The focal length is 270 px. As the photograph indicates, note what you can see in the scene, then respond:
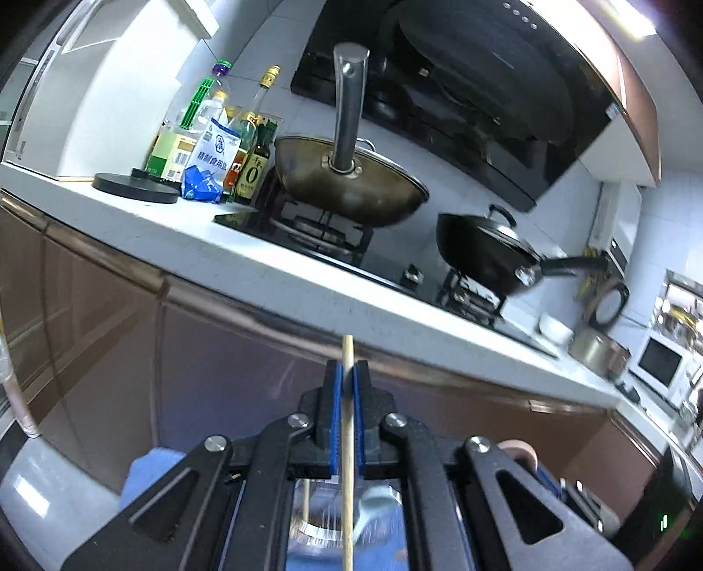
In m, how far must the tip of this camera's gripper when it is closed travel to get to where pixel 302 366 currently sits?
0.161

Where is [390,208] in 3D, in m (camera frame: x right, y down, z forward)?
(0.077, -0.156, 0.466)

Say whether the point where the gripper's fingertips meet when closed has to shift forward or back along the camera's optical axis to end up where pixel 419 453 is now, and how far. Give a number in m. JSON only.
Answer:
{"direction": "back", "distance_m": 0.068}

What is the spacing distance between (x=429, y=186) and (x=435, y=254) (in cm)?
22.6

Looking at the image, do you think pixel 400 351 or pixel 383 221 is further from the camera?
pixel 383 221

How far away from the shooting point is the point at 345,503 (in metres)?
0.108

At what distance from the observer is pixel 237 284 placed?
235mm

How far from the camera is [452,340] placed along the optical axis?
28.0 cm

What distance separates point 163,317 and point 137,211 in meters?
0.119

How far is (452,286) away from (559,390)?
352 millimetres

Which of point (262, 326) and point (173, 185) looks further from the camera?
point (173, 185)

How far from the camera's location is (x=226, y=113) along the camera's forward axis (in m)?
0.462

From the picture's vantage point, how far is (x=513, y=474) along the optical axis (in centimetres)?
4.9

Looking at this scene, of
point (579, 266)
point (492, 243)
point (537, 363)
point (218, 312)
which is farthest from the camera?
point (492, 243)

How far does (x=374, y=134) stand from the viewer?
2.328 feet

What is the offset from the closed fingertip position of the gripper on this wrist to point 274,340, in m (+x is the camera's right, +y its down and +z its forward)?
(-0.074, 0.011, 0.135)

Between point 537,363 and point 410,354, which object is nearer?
point 410,354

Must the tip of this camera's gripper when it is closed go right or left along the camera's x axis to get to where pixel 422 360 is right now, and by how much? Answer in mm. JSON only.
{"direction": "right", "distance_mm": 83}

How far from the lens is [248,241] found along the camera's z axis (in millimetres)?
269

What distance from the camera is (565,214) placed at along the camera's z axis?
2.775 ft

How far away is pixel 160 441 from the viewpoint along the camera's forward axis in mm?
304

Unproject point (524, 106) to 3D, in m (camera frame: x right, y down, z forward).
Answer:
(0.431, -0.463, 0.428)

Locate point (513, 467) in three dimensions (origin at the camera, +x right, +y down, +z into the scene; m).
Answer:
(0.045, 0.047, 0.052)

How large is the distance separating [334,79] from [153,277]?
2.237ft

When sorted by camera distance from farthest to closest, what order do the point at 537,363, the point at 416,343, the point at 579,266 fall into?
the point at 579,266, the point at 537,363, the point at 416,343

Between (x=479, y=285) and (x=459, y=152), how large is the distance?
415 mm

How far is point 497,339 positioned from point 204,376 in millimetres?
388
